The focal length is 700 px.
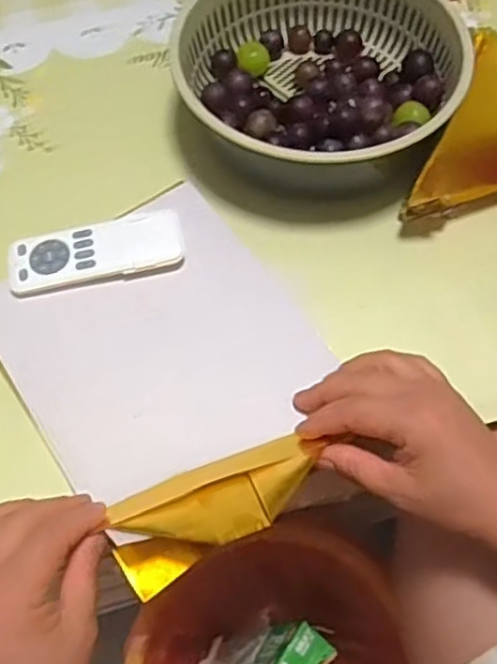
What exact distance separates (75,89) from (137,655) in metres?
0.496

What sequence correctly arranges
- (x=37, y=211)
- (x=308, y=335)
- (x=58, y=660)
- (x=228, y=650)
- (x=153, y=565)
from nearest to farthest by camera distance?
(x=58, y=660), (x=153, y=565), (x=308, y=335), (x=37, y=211), (x=228, y=650)

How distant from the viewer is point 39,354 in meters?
0.491

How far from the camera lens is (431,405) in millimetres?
404

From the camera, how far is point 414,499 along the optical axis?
1.278 feet

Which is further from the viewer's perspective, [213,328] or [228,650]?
[228,650]

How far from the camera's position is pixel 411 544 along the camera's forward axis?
496 mm

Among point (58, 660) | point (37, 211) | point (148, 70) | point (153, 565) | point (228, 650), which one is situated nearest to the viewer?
point (58, 660)

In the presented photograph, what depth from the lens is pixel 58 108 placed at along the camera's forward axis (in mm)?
601

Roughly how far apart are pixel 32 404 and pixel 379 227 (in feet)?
0.931

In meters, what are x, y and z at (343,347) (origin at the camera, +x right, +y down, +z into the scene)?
(0.070, 0.011, 0.512)

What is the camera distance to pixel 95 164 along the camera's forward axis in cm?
57.5

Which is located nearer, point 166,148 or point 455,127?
point 455,127

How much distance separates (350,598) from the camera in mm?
661

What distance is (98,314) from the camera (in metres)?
0.505

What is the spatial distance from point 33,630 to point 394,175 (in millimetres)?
393

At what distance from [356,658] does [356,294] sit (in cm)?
36.7

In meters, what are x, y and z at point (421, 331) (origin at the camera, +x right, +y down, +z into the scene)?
(0.133, -0.001, 0.532)

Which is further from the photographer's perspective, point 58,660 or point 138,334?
point 138,334

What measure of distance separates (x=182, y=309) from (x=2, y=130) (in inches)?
9.33

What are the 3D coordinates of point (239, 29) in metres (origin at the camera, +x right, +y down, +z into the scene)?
(-0.008, -0.266, 0.597)

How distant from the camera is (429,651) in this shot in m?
0.484

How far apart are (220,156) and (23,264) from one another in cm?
17.0
